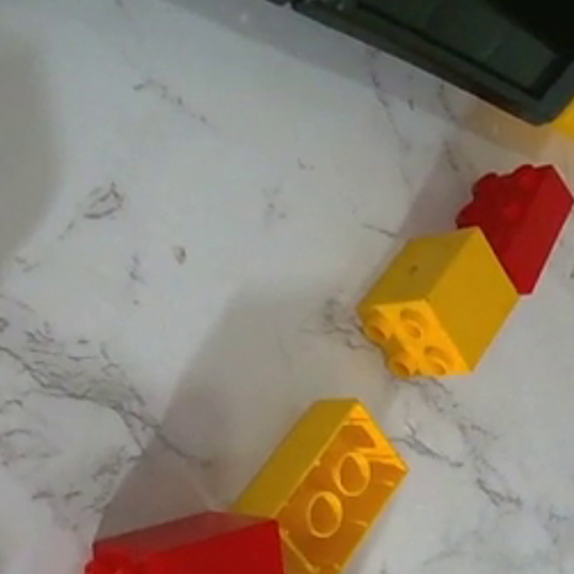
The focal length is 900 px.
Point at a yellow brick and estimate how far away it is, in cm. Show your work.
Location: (437, 307)
Edges: (391, 368), (489, 244)
Span in pixels = √((489 - 391)² + (368 - 244)²) = 158 px
Real span ≈ 5.2 cm
Depth = focal length · real span / span in pixels = 900 · 5.2 / 158 = 29.6 cm
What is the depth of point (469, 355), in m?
0.290
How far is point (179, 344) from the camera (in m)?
0.255
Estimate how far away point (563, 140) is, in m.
0.386
